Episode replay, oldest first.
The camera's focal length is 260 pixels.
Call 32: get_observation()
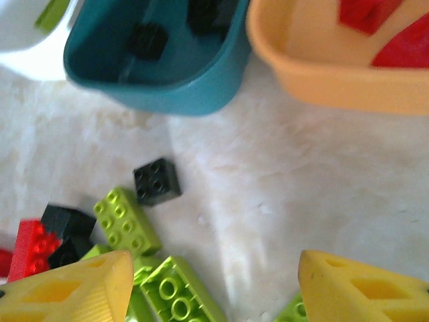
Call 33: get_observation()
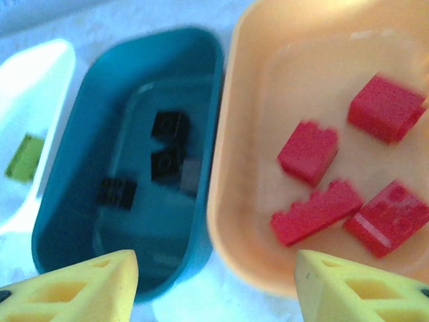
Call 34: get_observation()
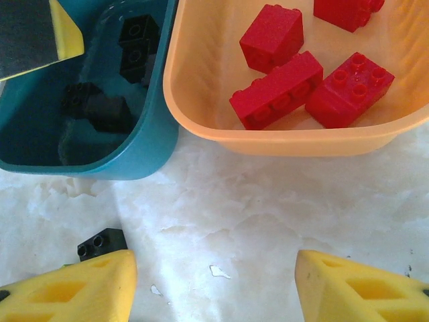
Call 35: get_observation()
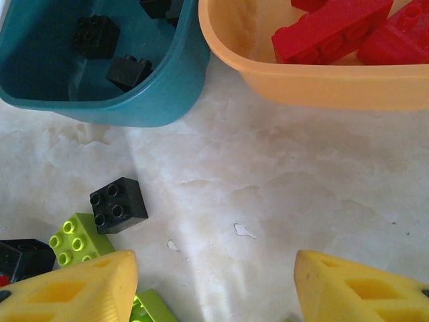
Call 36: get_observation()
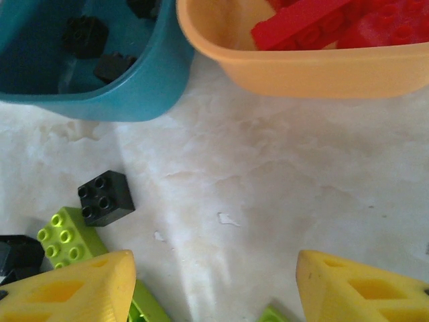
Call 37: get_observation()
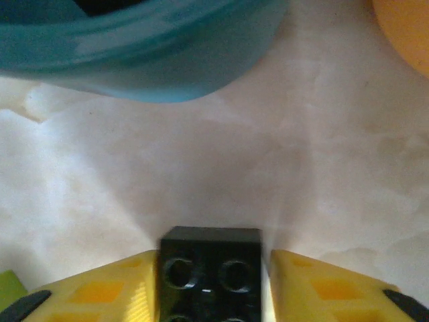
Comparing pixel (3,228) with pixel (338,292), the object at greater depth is pixel (3,228).
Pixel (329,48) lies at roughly 9 centimeters from the camera.
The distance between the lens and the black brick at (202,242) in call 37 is 8 centimeters.
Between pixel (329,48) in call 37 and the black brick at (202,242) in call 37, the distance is 8 centimeters.
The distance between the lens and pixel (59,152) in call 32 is 29 centimeters.
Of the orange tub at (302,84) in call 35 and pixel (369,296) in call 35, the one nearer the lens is pixel (369,296) in call 35.
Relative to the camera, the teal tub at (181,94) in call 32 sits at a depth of 18 centimeters.
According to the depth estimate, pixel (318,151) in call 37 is 9 centimeters from the camera.
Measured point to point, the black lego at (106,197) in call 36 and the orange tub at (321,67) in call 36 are 16 centimeters apart.
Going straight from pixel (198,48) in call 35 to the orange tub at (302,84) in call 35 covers 7 centimeters.
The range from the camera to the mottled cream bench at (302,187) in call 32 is 19 centimeters.
